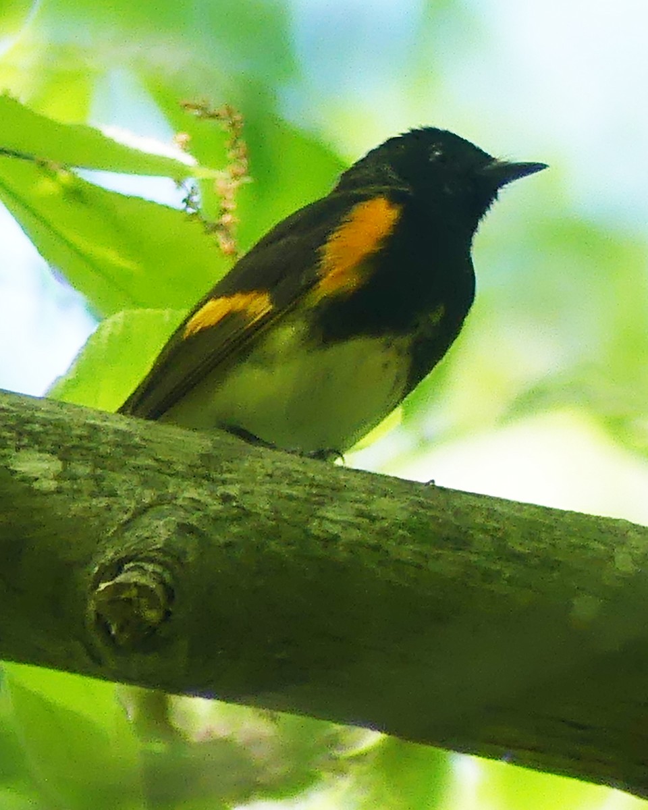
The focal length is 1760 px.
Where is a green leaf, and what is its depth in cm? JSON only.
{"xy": [116, 358], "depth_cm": 38.0}
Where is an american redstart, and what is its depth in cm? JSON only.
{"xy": [337, 302], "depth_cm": 44.2}
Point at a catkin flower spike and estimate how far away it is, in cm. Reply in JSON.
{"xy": [226, 175], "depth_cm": 39.1}
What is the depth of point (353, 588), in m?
0.299
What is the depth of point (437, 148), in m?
0.561
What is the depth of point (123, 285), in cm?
38.9
